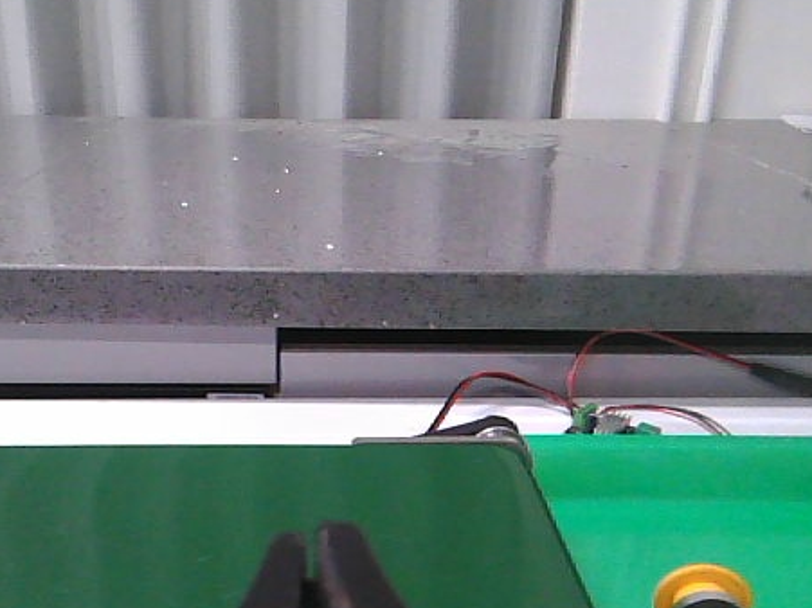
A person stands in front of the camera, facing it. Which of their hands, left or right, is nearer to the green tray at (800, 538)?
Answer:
left
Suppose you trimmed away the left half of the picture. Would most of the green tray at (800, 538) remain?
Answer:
yes
